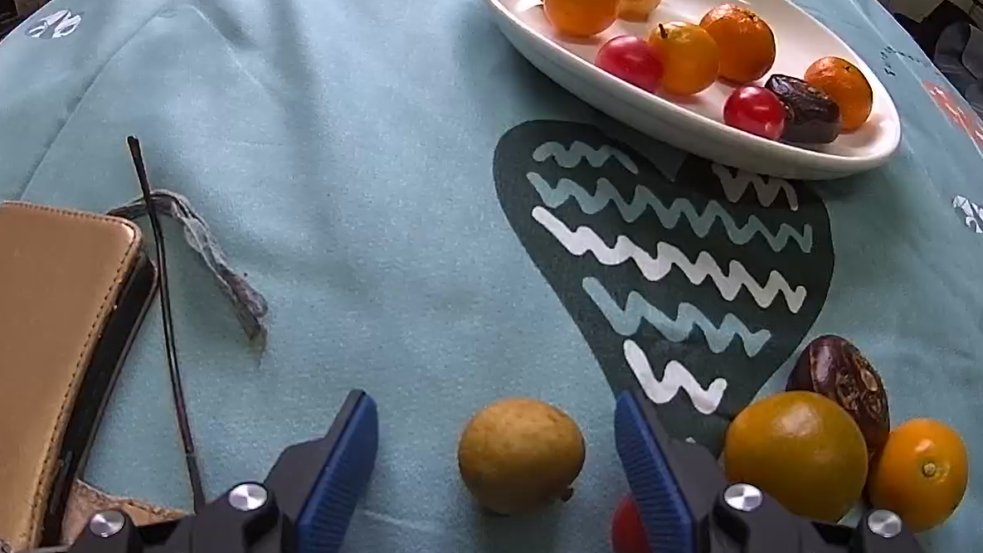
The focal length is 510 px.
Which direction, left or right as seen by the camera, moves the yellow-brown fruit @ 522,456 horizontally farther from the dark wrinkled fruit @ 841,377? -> left
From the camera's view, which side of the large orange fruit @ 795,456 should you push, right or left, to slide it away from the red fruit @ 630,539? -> left
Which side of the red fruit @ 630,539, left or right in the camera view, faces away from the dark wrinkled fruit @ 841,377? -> left
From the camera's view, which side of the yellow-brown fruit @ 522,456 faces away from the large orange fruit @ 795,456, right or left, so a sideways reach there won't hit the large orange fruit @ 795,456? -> left
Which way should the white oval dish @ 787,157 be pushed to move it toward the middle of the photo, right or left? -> left
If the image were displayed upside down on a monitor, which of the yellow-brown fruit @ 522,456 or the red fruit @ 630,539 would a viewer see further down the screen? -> the yellow-brown fruit
